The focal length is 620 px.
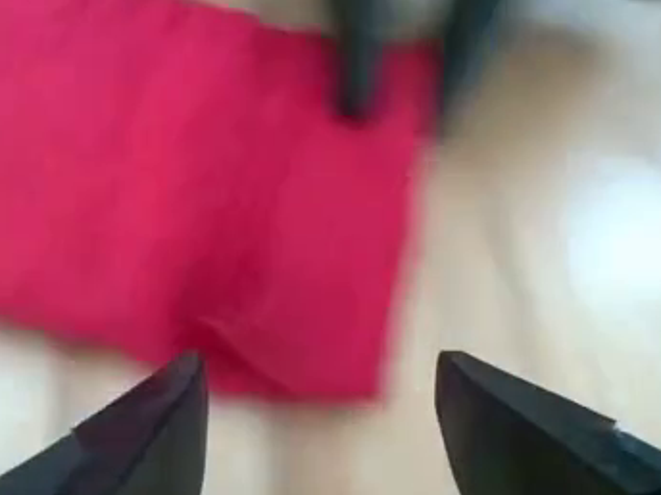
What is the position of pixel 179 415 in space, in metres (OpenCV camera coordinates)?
(-0.020, 0.022, 0.079)

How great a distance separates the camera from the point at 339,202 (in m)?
0.184

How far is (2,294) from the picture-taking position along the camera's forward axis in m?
0.142

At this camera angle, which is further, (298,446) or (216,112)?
(216,112)

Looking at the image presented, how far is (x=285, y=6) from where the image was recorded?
0.709 feet

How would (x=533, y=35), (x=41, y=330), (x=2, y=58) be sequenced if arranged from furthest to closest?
(x=533, y=35) > (x=2, y=58) > (x=41, y=330)

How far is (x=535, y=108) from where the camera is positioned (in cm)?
23.0

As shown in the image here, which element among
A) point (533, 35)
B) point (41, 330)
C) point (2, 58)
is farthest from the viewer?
point (533, 35)

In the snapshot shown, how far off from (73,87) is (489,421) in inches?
5.84

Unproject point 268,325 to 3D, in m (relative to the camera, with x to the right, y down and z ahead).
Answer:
(-0.016, 0.020, 0.159)

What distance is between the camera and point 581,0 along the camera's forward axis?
26.9cm

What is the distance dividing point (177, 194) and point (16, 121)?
1.93 inches

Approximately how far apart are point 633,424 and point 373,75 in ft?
0.412

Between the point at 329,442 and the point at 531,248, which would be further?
the point at 531,248

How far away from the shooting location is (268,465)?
5.71 inches

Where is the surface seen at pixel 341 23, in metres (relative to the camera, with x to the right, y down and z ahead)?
(0.002, -0.065, 0.186)

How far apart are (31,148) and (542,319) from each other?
153 millimetres

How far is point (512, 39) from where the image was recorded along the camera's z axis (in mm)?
245

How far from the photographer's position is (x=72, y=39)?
0.601 feet

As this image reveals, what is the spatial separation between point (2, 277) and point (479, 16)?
14.9 cm

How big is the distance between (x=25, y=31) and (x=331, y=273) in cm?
11.6

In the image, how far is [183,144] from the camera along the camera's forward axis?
0.177 m

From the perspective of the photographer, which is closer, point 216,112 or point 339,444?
point 339,444
